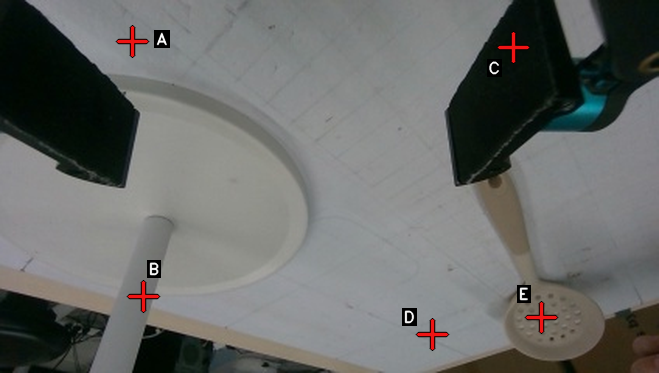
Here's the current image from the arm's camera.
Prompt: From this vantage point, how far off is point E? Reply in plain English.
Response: Point E has a depth from the camera of 38.5 cm.

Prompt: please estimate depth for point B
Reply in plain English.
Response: The camera sees point B at a depth of 19.4 cm.

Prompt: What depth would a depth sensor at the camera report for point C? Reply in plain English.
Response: Point C lies at roughly 6.5 cm from the camera.

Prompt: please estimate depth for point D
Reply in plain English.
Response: The estimated depth of point D from the camera is 47.2 cm.

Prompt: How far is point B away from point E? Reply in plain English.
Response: Between point B and point E, the distance is 40.8 cm.

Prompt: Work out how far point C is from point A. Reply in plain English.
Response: The 3D distance between point C and point A comes to 15.9 cm.

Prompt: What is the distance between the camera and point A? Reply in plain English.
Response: From the viewpoint of this photo, point A is 15.4 cm away.

